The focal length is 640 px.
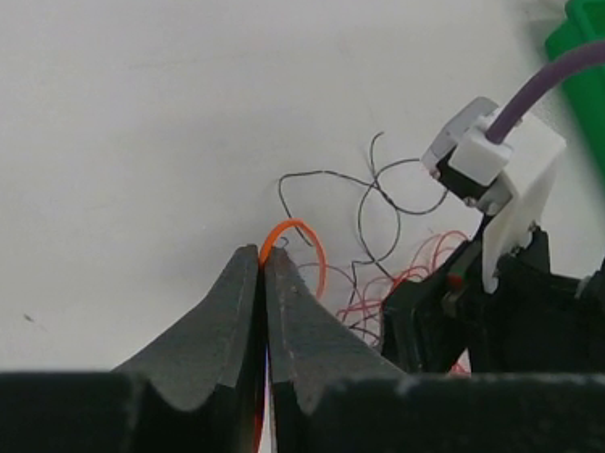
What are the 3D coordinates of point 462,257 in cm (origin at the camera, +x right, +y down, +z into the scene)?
(7.0, 1.4, 29.0)

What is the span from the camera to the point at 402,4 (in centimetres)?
60.3

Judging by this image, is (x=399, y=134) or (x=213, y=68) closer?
(x=213, y=68)

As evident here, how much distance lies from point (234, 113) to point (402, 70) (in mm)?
171

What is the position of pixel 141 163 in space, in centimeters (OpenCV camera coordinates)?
(-12.4, -4.6, 46.4)

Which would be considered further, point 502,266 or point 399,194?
point 399,194

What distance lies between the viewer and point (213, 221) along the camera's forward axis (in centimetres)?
46.9

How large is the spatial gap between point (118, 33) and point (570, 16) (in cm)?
41.6

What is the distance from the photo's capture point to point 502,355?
28.7 centimetres

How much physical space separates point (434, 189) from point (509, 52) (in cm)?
18.8

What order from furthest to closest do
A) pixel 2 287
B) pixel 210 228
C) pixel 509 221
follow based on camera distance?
pixel 210 228 > pixel 2 287 > pixel 509 221

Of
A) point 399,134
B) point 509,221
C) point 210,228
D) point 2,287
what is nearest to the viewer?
point 509,221

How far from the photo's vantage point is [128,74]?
18.99 inches

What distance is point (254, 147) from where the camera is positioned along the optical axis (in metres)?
0.500

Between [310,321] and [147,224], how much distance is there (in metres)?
0.372

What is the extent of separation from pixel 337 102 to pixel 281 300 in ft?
1.479

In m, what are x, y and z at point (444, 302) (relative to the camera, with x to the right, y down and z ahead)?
(0.060, 0.033, 0.282)

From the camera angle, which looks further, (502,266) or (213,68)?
(213,68)

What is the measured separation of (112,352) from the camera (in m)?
0.417

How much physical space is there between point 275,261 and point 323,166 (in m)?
0.387

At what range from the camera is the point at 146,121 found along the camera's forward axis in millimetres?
476

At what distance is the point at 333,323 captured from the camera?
9.8 centimetres

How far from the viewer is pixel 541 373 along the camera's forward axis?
0.280 m
